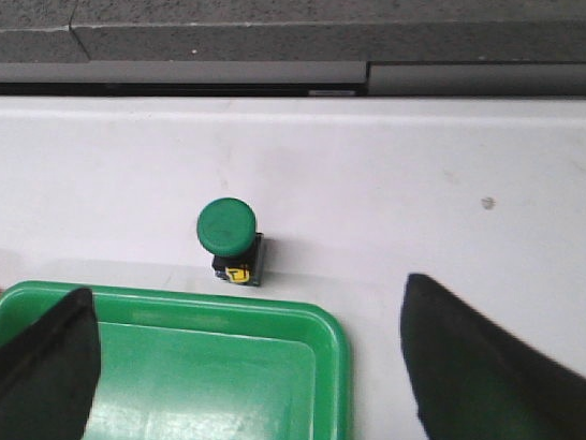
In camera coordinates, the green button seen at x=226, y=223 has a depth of 31.8 centimeters.
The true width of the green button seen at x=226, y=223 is 3.6 centimeters.
